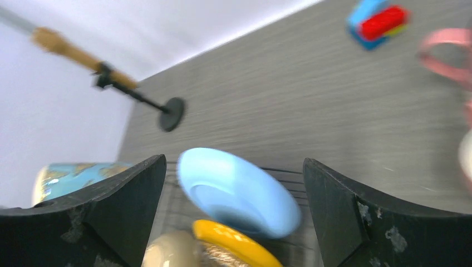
Starting at the yellow plate at (214, 233) in the picture, would you move down or up to reach the blue plate at (230, 188)? Answer in JSON.
Answer: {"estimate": "up"}
From the yellow plate at (214, 233), is the gripper toward the right or left edge of the image? Answer in JSON.
Answer: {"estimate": "right"}
Does moving the gripper forward 5.8 centimetres result in the fingertips stopping short of the beige bowl at (172, 250)? Answer in JSON.
Answer: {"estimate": false}
Is the beige bowl at (172, 250) positioned on the right of my jaws? Answer in JSON.
Answer: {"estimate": false}
Using the wrist camera's axes, express the position of the beige bowl at (172, 250) relative to the blue plate at (230, 188) as left/right, up/down and forward/back distances. Report lengths in cm. Positive means right and down and forward. Answer in JSON.
Answer: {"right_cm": -10.5, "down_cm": 13.9, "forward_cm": 12.8}
